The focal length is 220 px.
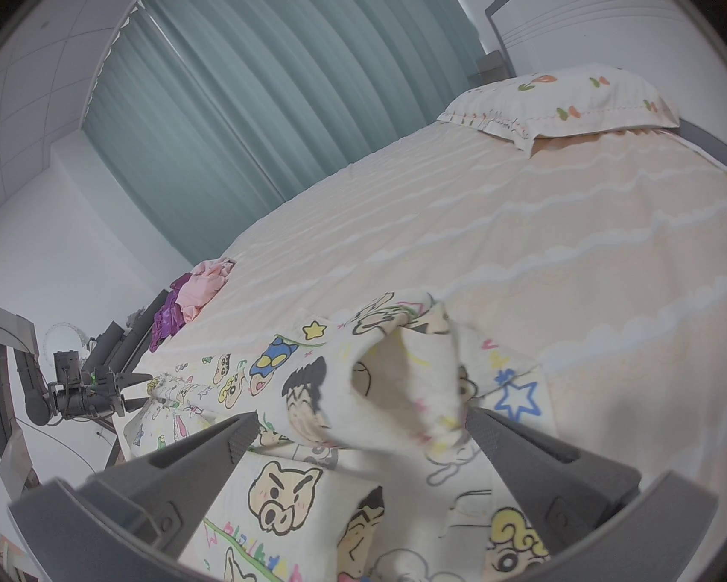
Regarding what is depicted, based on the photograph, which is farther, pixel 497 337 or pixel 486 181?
pixel 486 181

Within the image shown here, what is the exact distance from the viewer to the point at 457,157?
0.37 meters

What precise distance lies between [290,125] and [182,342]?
1.45m

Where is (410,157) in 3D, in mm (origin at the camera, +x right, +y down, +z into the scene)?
(131, -369, 553)

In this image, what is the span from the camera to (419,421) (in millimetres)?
98

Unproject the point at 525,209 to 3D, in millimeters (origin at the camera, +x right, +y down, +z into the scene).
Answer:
(158, -81, 181)

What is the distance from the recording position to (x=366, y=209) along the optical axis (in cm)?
39.6

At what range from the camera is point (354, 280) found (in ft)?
0.78

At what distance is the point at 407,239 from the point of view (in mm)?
247

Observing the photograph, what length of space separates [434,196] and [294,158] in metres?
1.46

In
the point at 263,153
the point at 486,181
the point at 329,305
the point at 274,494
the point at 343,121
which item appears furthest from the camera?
the point at 263,153

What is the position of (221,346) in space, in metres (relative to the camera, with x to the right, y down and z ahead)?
(-0.228, 0.086, 0.307)

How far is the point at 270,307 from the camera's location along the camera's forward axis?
0.990ft

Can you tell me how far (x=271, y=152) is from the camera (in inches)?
53.41

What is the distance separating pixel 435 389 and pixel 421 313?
4.8 cm

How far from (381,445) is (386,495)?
0.03 m

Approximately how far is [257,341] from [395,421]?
0.22 m

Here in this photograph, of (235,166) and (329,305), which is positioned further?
(235,166)

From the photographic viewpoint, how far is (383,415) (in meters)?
0.09

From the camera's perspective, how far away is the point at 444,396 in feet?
0.31

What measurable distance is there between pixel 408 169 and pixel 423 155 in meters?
0.09

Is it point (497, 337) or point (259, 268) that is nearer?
point (497, 337)

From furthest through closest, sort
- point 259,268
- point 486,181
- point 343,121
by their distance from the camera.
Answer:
1. point 343,121
2. point 259,268
3. point 486,181
